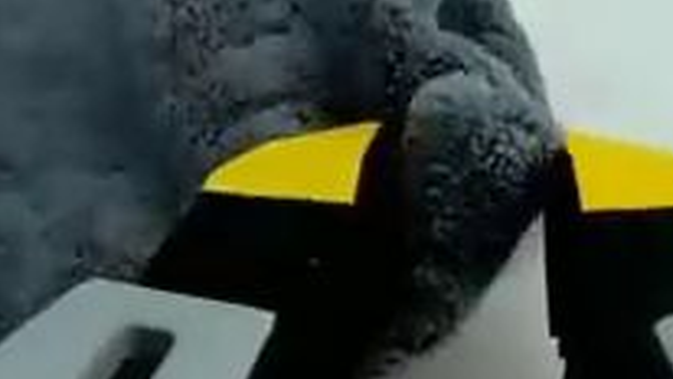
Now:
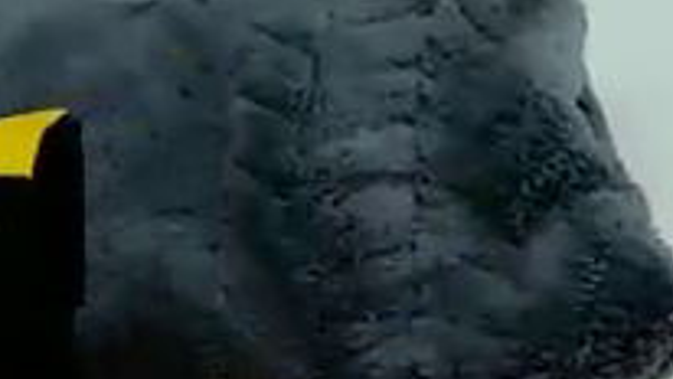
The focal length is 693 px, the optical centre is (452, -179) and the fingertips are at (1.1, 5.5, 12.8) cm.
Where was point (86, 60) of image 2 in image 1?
[21, 31]
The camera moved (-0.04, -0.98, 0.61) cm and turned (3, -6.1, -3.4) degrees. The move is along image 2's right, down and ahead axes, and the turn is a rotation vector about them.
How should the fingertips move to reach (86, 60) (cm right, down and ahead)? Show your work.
In image 1: (21, 31)
Lens distortion: too large to triangulate
Estimated depth: about 18.7 cm
Right of the camera: about -11.6 cm
Down from the camera: about 7.6 cm
Offset = (right, down, depth) - fingertips = (-11.6, 7.6, 18.7) - (1.1, 5.5, 12.8) = (-12.7, 2.1, 5.9) cm
Would closing now pinch that exact spot? no
